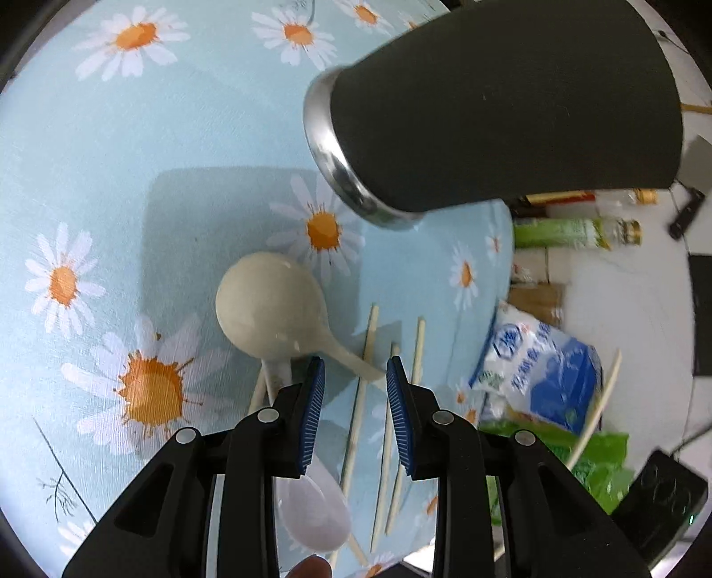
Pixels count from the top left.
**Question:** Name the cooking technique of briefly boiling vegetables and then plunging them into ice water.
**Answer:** Blanching

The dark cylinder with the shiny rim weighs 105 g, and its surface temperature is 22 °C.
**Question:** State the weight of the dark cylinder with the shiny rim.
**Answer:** The dark cylinder weighs 105 g.

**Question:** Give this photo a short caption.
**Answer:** Gripper above spoons on a daisy-patterned tablecloth

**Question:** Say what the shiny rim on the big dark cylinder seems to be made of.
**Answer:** Shiny metal

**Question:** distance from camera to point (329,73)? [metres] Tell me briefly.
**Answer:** The depth of point (329,73) is 0.119 m.

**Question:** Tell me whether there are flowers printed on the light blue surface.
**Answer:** Yes, the light blue surface has flowers printed on it.

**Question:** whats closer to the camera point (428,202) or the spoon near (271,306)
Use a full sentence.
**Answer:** Between point (428,202) and the spoon near (271,306), the one more in the foreground is the spoon near (271,306).

